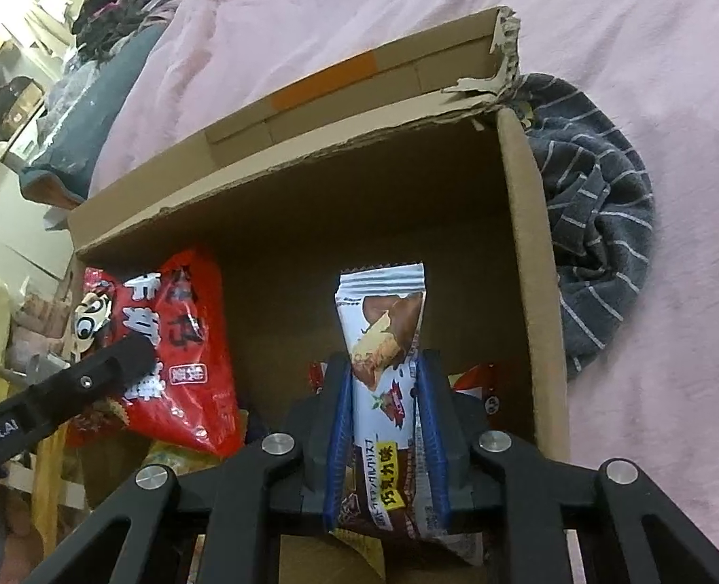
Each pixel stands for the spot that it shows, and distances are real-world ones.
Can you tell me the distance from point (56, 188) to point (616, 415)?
2.023 feet

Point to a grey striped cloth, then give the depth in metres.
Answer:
(597, 214), 0.184 metres

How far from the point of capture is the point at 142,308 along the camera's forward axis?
0.623 feet

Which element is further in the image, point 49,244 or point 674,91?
point 49,244

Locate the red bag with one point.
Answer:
[182,335]

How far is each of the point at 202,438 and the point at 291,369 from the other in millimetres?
90

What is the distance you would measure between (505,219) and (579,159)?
5.3 cm

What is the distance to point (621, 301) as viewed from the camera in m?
0.176

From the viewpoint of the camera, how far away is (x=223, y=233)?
0.215 m

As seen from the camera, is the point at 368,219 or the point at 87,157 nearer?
the point at 368,219

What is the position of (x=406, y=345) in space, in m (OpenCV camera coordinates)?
(0.013, 0.015, 0.113)

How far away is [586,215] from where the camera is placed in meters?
0.185

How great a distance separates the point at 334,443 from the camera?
8.3cm

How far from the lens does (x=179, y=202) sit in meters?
0.176

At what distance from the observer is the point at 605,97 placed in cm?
24.9

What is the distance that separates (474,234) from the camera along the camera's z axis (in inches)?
8.20

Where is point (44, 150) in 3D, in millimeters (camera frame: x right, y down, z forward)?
(-420, -174, 414)

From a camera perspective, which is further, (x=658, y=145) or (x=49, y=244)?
(x=49, y=244)

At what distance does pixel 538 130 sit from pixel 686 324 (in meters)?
0.137
